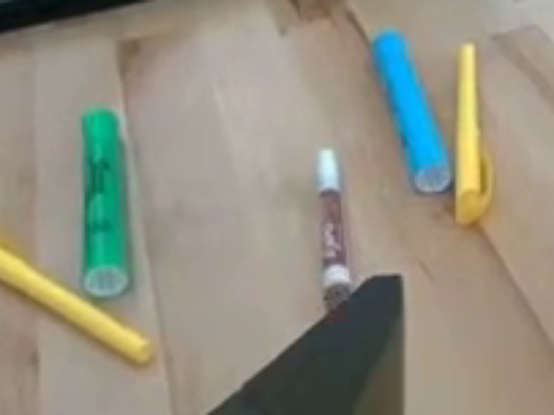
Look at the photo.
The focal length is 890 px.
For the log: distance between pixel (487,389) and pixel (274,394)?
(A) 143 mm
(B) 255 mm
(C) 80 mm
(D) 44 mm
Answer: (B)
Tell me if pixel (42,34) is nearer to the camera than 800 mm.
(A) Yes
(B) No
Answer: (A)
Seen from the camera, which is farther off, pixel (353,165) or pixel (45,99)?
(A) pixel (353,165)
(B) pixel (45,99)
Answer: (B)
